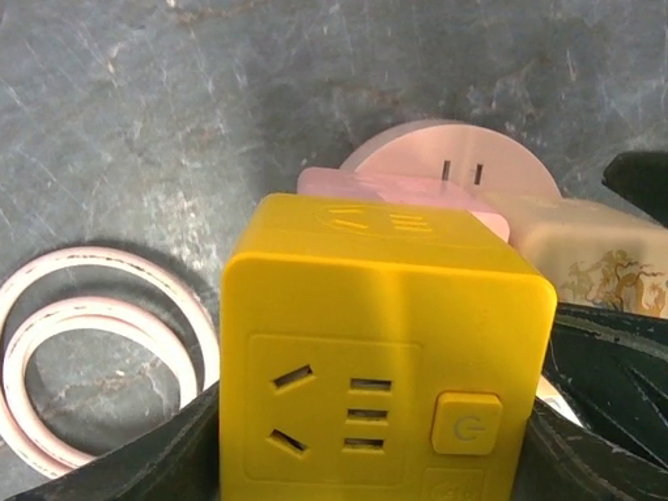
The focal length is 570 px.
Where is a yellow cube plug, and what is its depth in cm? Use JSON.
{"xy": [388, 308], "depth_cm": 9.6}
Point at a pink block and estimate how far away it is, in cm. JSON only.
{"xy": [323, 182], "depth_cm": 18.6}
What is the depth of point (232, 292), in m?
0.094
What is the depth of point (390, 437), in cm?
10.5
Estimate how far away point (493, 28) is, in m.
0.220
